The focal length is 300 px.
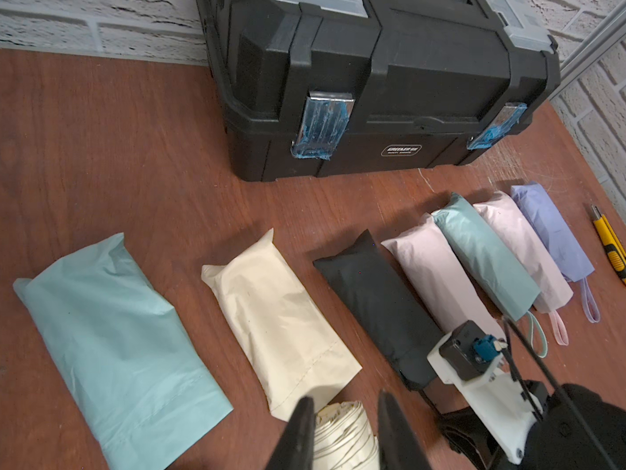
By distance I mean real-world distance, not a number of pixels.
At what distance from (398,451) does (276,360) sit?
225 mm

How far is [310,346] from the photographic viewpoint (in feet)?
0.967

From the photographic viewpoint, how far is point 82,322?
25.1 centimetres

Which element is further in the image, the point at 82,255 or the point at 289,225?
the point at 289,225

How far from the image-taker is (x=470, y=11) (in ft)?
0.995

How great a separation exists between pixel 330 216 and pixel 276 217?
0.067 metres

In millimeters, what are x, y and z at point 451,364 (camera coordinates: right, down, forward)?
(118, 103, 239)

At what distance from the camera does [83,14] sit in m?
0.376

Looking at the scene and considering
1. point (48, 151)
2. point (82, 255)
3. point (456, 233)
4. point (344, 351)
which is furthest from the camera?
point (456, 233)

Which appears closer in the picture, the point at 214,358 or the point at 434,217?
the point at 214,358

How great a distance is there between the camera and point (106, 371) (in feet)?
0.797

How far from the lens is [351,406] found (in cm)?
26.5

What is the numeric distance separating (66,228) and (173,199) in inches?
3.52

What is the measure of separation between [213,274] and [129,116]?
209mm

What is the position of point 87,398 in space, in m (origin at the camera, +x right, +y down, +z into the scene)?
(-0.162, 0.112, 0.239)

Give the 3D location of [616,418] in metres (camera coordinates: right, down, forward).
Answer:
(0.157, 0.089, 0.135)

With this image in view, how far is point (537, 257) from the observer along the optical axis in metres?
0.392

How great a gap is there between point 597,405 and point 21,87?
1.787ft

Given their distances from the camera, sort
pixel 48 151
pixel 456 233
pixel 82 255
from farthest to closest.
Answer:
1. pixel 456 233
2. pixel 48 151
3. pixel 82 255

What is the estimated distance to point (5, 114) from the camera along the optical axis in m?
0.332

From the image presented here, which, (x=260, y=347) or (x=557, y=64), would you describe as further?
(x=557, y=64)

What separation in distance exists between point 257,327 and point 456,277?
0.228m

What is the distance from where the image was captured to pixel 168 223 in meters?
0.326
